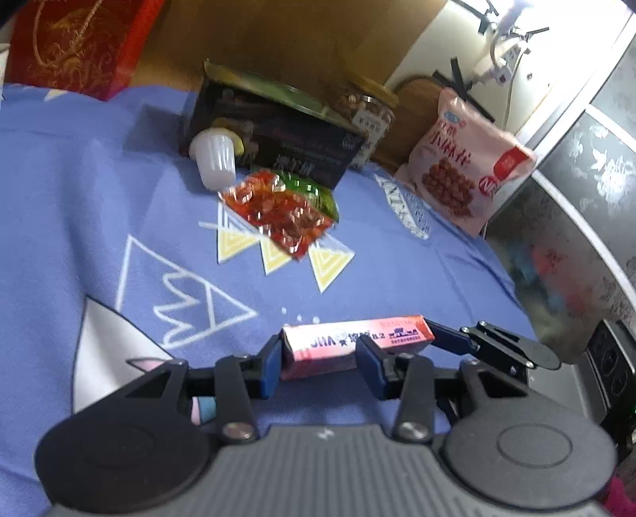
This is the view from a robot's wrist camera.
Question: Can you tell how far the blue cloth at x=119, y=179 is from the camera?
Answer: around 18.5 cm

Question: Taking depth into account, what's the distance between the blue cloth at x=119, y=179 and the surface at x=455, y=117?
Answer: around 54.7 cm

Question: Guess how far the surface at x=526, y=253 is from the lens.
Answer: around 63.8 cm

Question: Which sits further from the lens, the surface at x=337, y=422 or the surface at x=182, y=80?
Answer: the surface at x=182, y=80

